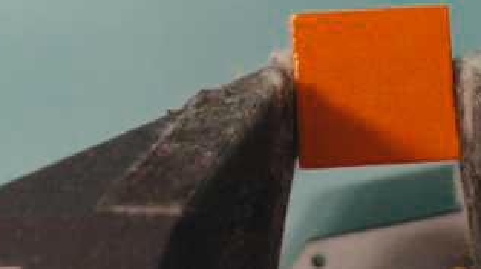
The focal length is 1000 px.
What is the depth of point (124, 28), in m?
0.362
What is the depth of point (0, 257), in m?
0.085
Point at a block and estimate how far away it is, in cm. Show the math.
Position in the image: (376, 90)
Opposite edges: (296, 91), (452, 82)
Apparent size = sqrt((452 - 296)^2 + (91 - 82)^2) = 156 px
Actual size: about 2.5 cm
Depth = focal length * actual size / apparent size = 1000 * 2.5 / 156 = 16.0 cm
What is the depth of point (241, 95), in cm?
13.4
